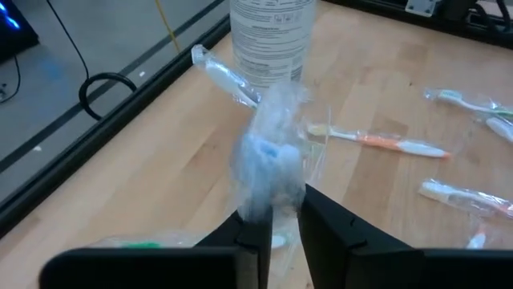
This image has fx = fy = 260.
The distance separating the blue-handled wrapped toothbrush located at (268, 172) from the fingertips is 26 millimeters.
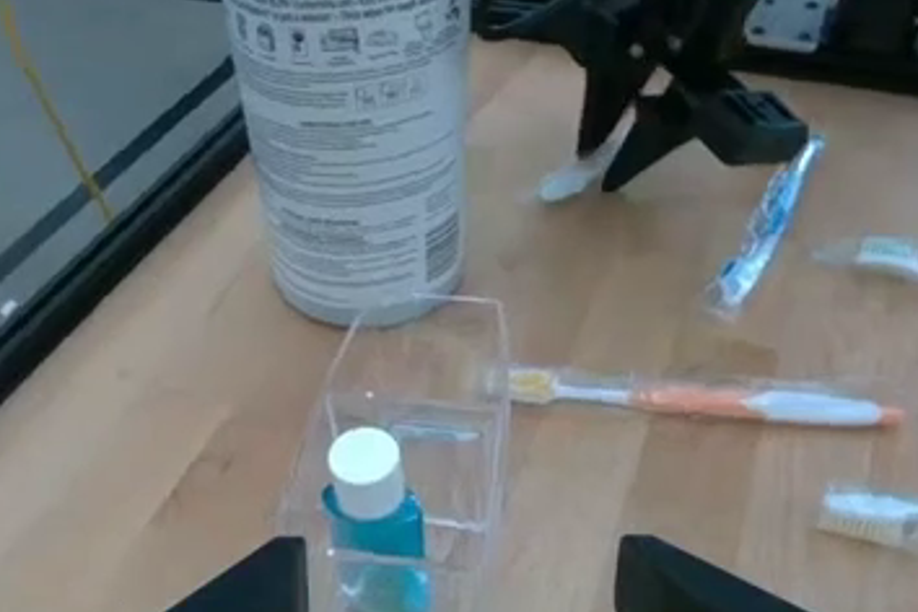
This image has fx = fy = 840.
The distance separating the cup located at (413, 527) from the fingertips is 176 millimeters.
